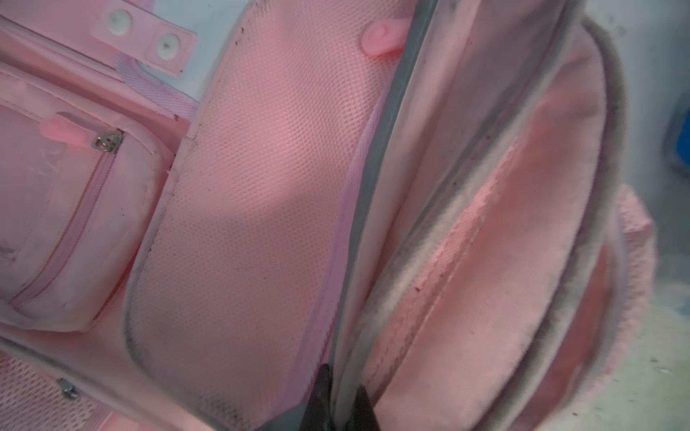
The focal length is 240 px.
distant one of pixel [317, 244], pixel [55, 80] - pixel [55, 80]
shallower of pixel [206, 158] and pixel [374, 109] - pixel [374, 109]
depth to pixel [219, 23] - 5.1 in
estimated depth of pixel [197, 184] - 4.9 in
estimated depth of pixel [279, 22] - 4.8 in
